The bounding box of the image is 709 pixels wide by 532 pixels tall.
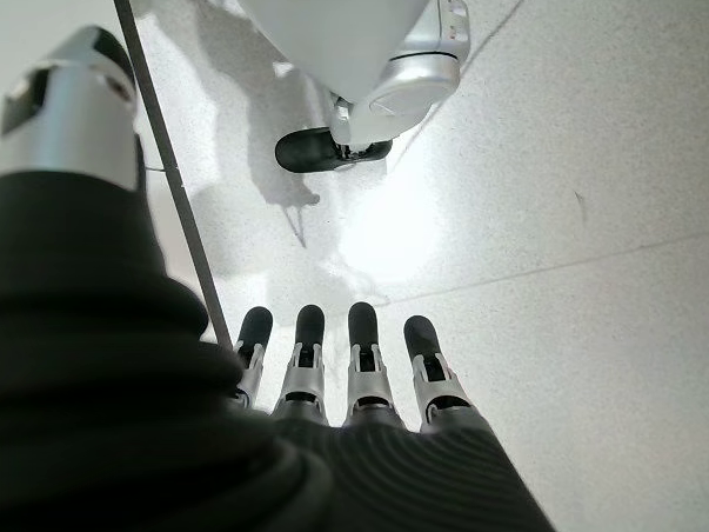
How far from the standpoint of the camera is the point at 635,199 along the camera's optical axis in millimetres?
628

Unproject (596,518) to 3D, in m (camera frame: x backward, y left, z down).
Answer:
(-0.723, -0.412, 0.431)

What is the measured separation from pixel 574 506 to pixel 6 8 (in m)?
1.013

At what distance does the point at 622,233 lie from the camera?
63.8 centimetres

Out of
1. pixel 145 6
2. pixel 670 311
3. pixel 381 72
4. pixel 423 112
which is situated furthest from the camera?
pixel 670 311

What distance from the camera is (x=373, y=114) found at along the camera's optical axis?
327 millimetres

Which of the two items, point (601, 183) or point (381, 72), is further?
point (601, 183)

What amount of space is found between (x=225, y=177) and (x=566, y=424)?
0.701 meters

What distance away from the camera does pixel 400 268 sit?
0.624 meters

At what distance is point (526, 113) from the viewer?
23.22 inches

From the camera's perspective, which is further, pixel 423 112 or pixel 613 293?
pixel 613 293

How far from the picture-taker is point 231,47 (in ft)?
1.788

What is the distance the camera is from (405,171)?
1.951 ft

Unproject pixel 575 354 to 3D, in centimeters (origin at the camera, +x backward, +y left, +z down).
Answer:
(-67.1, -36.0, 14.3)

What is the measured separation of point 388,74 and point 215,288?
17.99 inches

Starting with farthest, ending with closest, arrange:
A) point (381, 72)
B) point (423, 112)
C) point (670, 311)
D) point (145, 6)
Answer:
1. point (670, 311)
2. point (145, 6)
3. point (423, 112)
4. point (381, 72)

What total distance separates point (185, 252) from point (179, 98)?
0.812 ft

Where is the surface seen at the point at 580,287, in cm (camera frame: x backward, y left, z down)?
(-65.0, -36.1, 3.2)

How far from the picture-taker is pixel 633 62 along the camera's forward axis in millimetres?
588

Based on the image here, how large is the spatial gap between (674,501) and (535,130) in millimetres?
686

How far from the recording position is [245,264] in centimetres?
60.2

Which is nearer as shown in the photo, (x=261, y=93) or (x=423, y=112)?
(x=423, y=112)

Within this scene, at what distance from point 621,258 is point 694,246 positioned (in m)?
0.112
